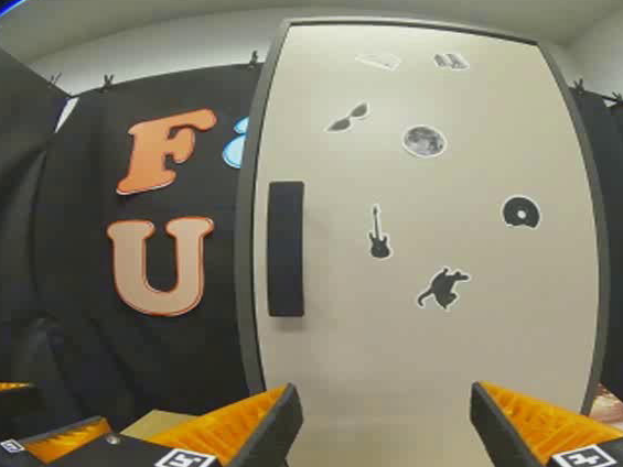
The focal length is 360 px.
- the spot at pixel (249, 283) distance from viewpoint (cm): 34.2
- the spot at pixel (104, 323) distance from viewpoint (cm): 95.0
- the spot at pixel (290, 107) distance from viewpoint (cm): 38.5
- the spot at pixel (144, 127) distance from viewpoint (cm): 93.0
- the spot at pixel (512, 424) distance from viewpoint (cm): 8.3
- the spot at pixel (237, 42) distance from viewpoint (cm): 122.4
